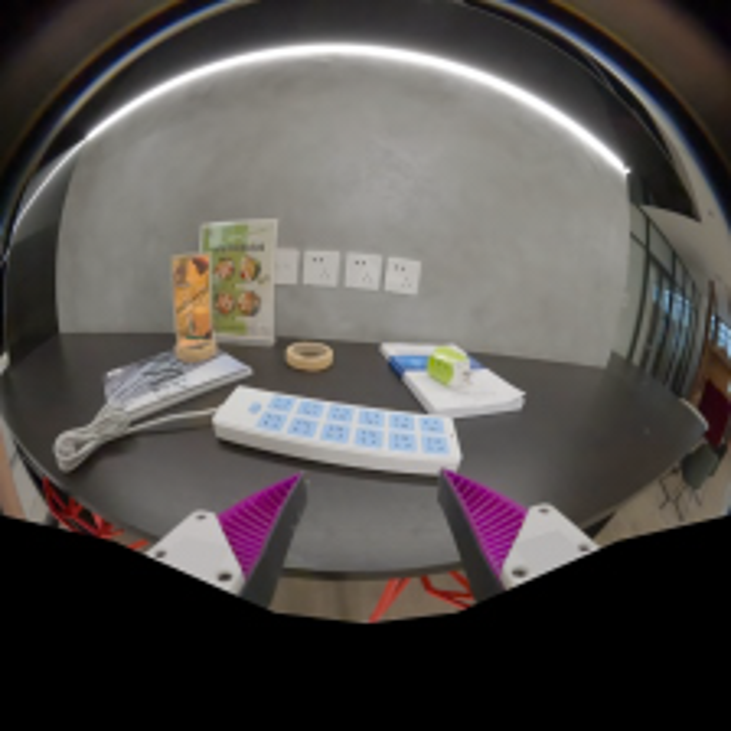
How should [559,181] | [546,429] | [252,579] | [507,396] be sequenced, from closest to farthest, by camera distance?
[252,579], [546,429], [507,396], [559,181]

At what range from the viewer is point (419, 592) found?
885mm

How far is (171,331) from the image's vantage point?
687mm

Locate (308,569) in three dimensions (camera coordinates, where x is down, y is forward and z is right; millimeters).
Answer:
(178, 197, -50)

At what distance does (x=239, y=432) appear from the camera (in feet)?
1.062

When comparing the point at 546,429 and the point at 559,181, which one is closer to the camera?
the point at 546,429

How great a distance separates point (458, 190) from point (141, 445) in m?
0.844

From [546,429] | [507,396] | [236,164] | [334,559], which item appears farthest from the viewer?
[236,164]

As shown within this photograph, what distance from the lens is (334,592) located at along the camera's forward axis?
2.798 ft

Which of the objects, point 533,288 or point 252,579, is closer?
point 252,579

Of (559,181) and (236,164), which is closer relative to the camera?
(236,164)

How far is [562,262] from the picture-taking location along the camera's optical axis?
689 millimetres

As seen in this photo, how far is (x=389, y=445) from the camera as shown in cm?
33.1

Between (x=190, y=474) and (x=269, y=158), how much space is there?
701 mm

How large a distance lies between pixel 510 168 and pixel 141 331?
3.920 ft

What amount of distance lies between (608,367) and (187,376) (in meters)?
1.391

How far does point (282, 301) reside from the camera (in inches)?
27.08

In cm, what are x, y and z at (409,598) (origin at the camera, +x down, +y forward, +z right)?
(96.1, 85.5, 17.9)

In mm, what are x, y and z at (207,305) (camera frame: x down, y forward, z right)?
(-123, 517, -328)

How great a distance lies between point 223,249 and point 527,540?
2.384 ft

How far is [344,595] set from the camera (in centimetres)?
84.3

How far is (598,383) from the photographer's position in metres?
0.671

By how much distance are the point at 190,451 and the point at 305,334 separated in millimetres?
468
